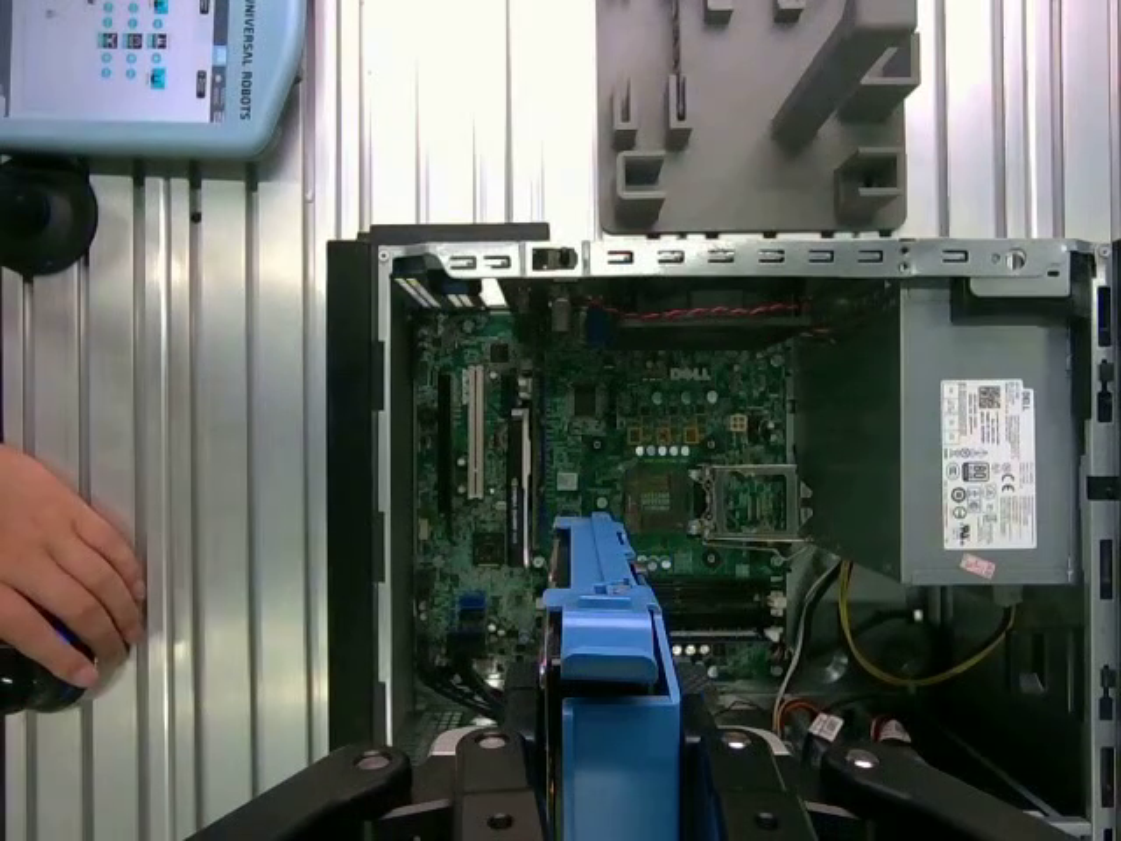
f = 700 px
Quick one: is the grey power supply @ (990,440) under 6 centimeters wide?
no
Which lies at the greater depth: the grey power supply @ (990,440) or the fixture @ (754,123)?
It would be the fixture.
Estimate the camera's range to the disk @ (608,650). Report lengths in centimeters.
Maybe 12.8 centimeters.
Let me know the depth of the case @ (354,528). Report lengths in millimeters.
303 millimeters.
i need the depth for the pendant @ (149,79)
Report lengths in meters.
Roughly 0.453 meters.
